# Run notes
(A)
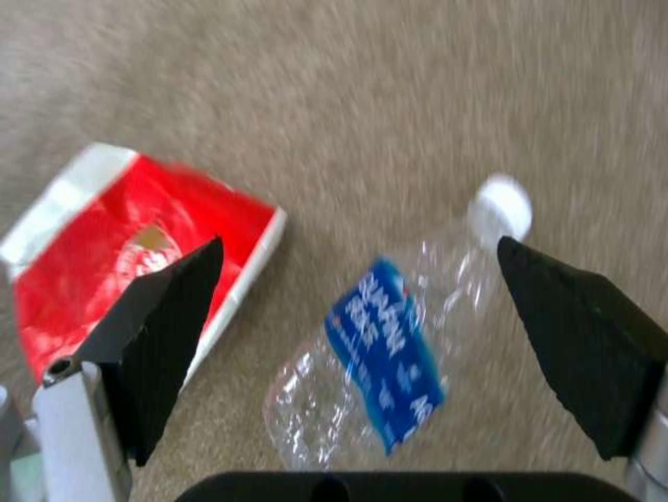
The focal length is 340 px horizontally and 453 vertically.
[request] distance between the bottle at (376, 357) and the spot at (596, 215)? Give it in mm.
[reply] 170
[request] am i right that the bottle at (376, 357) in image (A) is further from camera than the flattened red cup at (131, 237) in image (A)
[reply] Nope.
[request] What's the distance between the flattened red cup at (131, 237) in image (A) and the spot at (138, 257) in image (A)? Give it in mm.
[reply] 12
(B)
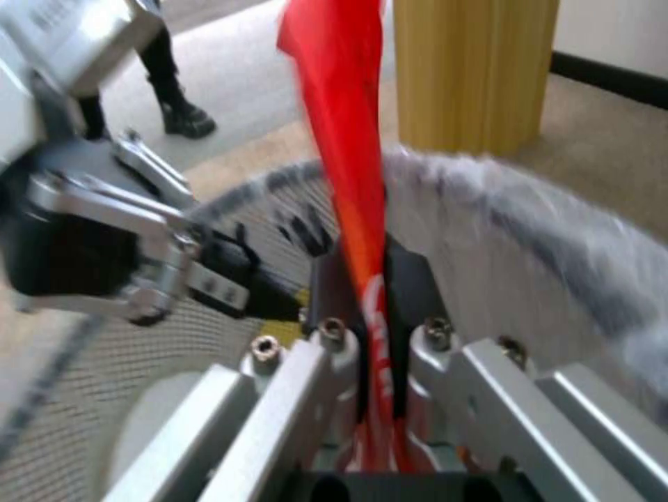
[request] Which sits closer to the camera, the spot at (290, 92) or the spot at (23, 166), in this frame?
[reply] spot at (23, 166)
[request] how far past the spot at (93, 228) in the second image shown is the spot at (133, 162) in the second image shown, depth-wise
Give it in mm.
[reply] 35
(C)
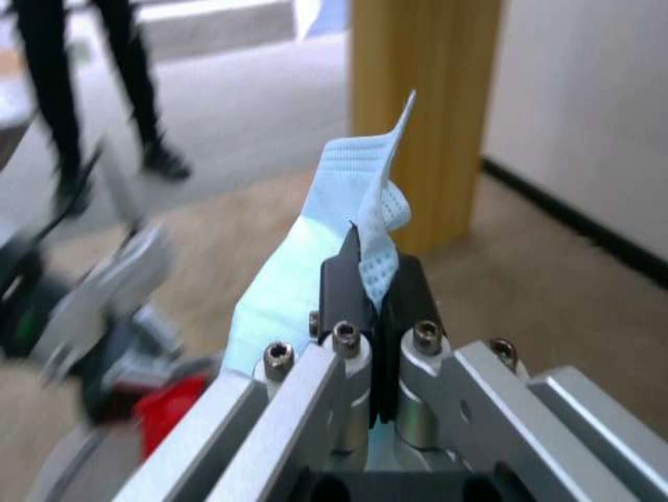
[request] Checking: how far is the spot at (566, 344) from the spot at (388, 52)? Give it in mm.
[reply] 611
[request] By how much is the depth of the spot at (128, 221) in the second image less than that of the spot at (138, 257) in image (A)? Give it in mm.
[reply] 63
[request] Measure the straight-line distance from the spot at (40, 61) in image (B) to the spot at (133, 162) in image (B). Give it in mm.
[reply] 50
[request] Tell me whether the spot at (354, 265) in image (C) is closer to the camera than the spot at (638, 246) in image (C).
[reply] Yep.
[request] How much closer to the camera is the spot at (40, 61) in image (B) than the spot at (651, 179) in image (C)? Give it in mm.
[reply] 650
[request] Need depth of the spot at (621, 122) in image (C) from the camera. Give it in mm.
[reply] 802
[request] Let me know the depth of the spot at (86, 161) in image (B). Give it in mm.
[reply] 142
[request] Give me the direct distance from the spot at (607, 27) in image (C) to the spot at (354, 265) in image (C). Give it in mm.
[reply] 1002
